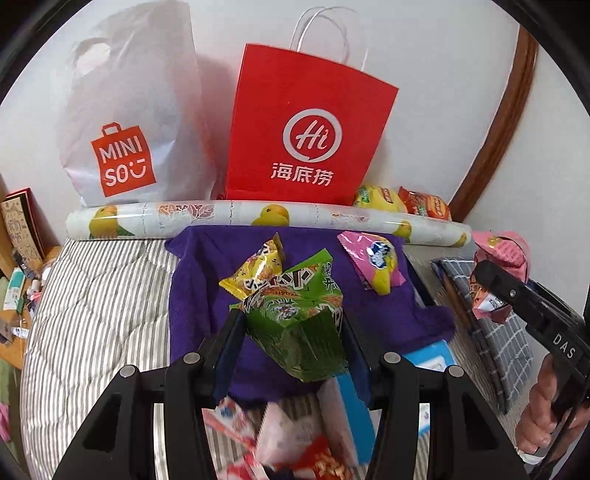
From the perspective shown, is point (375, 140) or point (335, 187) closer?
point (375, 140)

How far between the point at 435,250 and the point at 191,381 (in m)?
0.552

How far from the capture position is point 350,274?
1.085 feet

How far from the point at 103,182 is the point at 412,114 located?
1.958 ft

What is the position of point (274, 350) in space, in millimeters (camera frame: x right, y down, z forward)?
(-9, 47, 107)

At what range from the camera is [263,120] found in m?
0.260

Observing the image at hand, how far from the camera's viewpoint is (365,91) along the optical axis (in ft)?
0.796

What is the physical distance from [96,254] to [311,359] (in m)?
0.333

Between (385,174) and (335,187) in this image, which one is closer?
(335,187)

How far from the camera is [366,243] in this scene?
0.290 m

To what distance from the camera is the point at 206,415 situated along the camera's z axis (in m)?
0.126

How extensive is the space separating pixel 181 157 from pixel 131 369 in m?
0.271

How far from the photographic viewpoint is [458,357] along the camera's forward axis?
26.4 cm

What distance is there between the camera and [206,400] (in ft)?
0.198

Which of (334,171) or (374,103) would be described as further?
(334,171)

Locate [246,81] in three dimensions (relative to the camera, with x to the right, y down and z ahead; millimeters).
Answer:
(-55, -214, 213)

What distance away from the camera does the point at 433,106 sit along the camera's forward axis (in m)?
0.364

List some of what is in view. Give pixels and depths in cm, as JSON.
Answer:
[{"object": "rolled fruit-print sheet", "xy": [257, 218], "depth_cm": 30.3}, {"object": "red paper bag", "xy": [305, 125], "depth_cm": 27.4}, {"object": "green snack packet", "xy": [298, 321], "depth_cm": 9.1}, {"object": "pink-and-yellow packet", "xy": [375, 262], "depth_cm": 28.8}, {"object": "purple towel", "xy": [207, 295], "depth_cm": 23.4}, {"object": "white Miniso bag", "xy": [129, 122], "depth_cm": 18.3}]
